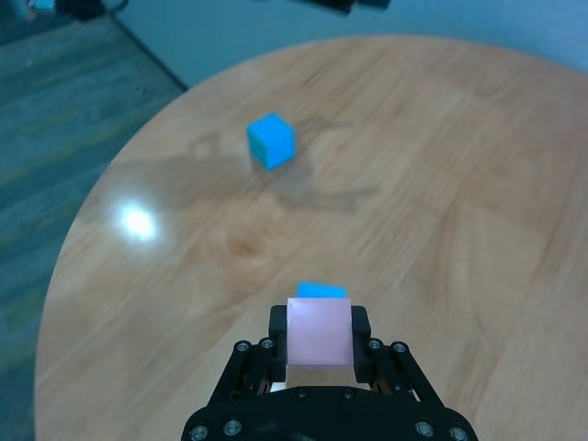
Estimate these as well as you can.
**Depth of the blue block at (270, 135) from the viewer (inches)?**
About 12.0 inches.

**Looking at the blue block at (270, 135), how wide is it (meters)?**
About 0.042 meters.

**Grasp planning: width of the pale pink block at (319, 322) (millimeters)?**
About 27 millimeters.

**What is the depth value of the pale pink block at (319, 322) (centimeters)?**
About 15.8 centimeters.

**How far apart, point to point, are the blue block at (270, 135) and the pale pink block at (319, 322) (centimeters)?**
About 19.0 centimeters.

